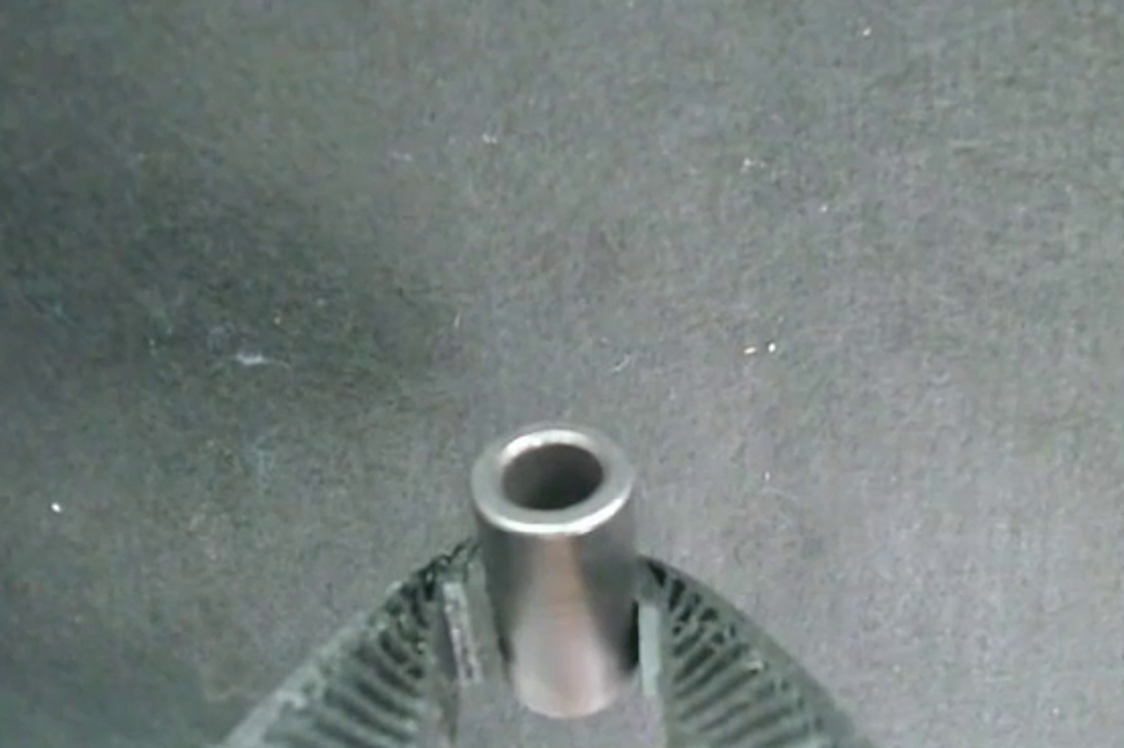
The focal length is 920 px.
> The sleeve — how wide is it in reality?
About 18 mm
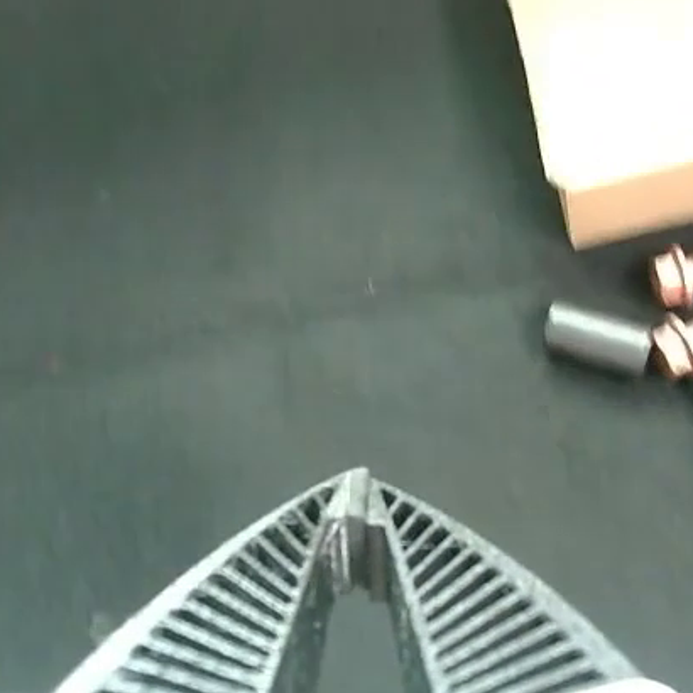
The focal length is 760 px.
> The lone sleeve — how wide is it in reality?
About 18 mm
